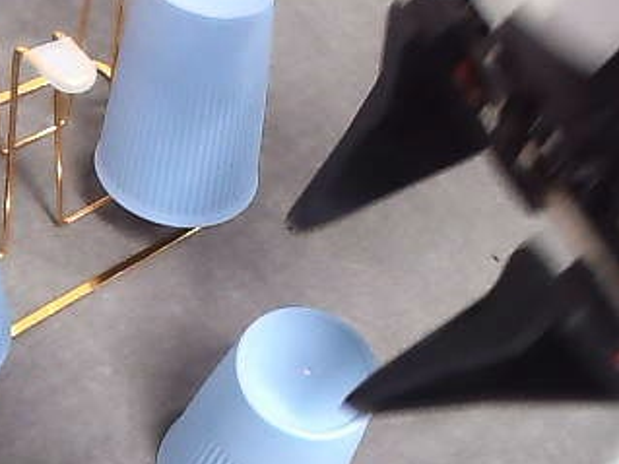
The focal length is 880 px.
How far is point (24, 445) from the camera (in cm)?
39.8
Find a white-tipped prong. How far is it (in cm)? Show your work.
Location: (61, 59)
Endpoints: (43, 44), (89, 90)
Apparent span = sqrt((89 - 43)^2 + (90 - 44)^2) = 65 px
Actual span: about 2.5 cm
Depth = focal length * actual span / apparent span = 880 * 2.5 / 65 = 33.8 cm
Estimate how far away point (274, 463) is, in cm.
32.5
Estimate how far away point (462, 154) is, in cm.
29.1
